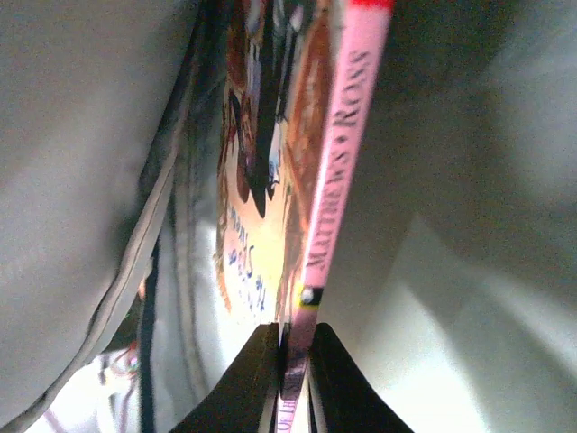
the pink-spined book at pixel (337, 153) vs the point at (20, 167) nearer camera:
The pink-spined book at pixel (337, 153).
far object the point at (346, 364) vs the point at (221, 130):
The point at (221, 130).
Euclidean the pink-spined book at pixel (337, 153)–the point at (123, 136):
14 centimetres.
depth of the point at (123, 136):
16 centimetres.
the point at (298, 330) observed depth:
7 centimetres.
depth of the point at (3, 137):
11 centimetres.
